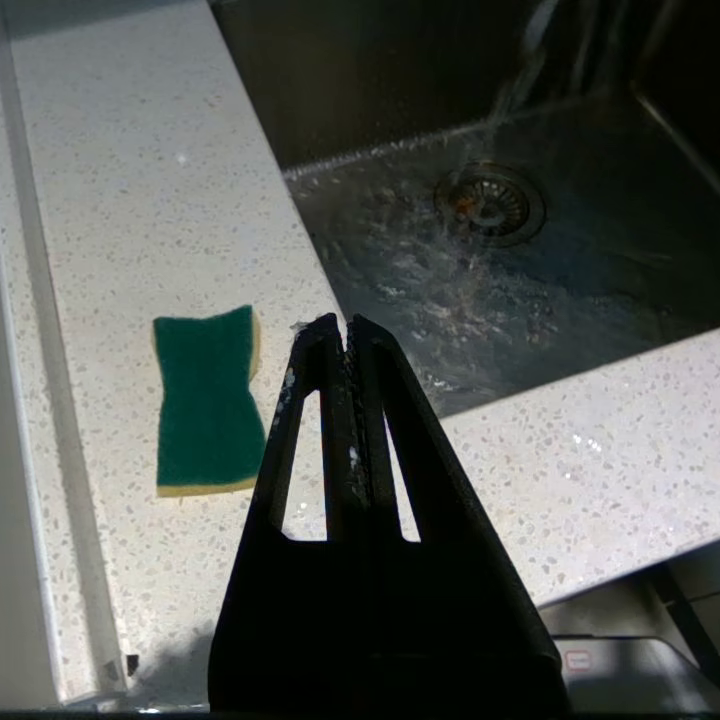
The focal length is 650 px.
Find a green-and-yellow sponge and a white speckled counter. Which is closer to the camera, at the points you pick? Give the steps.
Green-and-yellow sponge: at (206, 401), depth ~ 33.2 cm
White speckled counter: at (149, 201), depth ~ 41.0 cm
Depths: 33.2 < 41.0
Closer: green-and-yellow sponge
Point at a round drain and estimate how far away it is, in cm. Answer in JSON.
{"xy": [489, 204], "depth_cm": 70.2}
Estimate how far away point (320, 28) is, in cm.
58.5
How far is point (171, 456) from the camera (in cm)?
31.9
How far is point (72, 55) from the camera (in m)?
0.476
